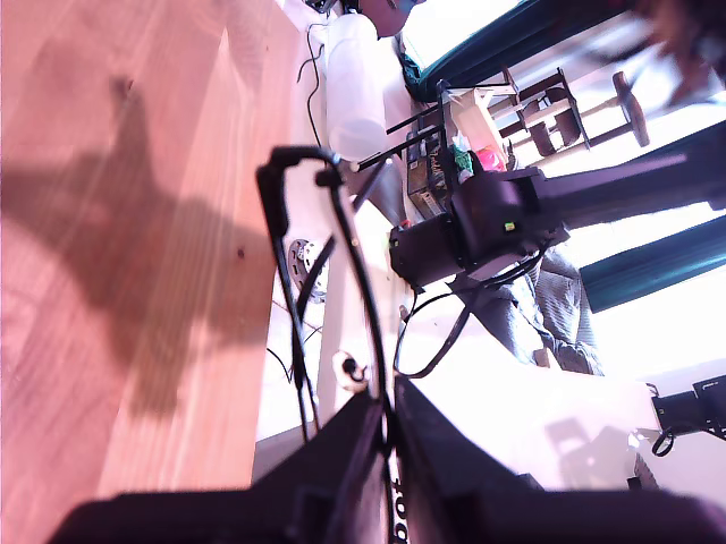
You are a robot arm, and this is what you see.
Operator: What is the depth value of the spot at x=402, y=229? Tell me briefly.
Robot: The depth of the spot at x=402, y=229 is 0.534 m.
Operator: Where along the depth axis is the spot at x=72, y=503, counting from the camera? Tell me briefly.
Robot: The spot at x=72, y=503 lies at roughly 0.202 m from the camera.
Operator: distance camera the spot at x=149, y=384
Tell me briefly.
Robot: From the viewpoint of this photo, the spot at x=149, y=384 is 0.250 m away.
Operator: Distance from camera to the spot at x=442, y=264: does it exceed 0.78 m?
Robot: No.
Operator: So how far away from us is the spot at x=405, y=181 in this picture? Tell me briefly.
Robot: In camera coordinates, the spot at x=405, y=181 has a depth of 2.627 m.
Operator: For this image, determine the depth of the spot at x=407, y=117. Tell me briefly.
Robot: The spot at x=407, y=117 appears at a camera distance of 3.436 m.
Operator: Estimate how far from the lens the spot at x=609, y=77 is. Tell me briefly.
Robot: Seen from the camera, the spot at x=609, y=77 lies at a depth of 3.458 m.
